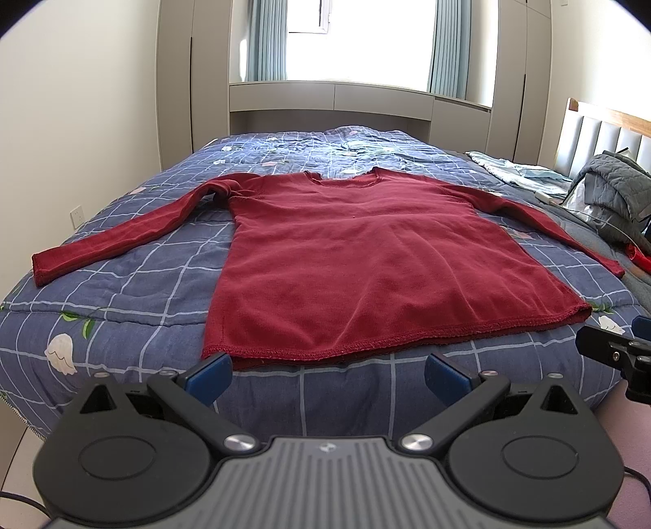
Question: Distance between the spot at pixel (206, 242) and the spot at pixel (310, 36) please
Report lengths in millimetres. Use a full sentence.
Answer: As the crow flies, the spot at pixel (206, 242) to the spot at pixel (310, 36) is 2355 mm.

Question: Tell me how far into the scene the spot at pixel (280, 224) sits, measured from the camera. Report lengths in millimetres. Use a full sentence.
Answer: By my estimate, the spot at pixel (280, 224) is 401 mm from the camera.

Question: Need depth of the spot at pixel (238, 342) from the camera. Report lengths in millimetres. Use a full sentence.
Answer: From the lens, the spot at pixel (238, 342) is about 208 mm away.

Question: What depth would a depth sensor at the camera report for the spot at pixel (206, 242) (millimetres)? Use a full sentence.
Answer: The z-distance from the camera to the spot at pixel (206, 242) is 349 mm.

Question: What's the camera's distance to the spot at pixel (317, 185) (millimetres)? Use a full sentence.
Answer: Seen from the camera, the spot at pixel (317, 185) lies at a depth of 562 mm.

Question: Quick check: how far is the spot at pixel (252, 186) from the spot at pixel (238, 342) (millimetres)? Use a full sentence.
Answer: Taking depth into account, the spot at pixel (252, 186) and the spot at pixel (238, 342) are 374 mm apart.

